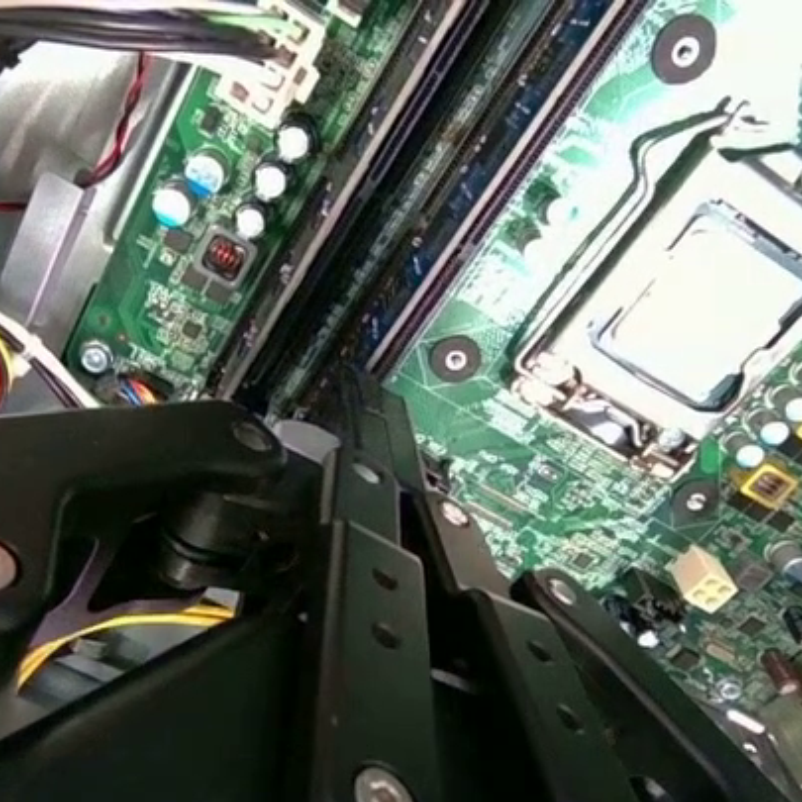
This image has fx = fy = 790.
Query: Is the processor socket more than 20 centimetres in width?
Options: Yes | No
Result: No
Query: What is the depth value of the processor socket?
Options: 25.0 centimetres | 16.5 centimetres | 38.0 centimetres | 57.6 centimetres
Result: 16.5 centimetres
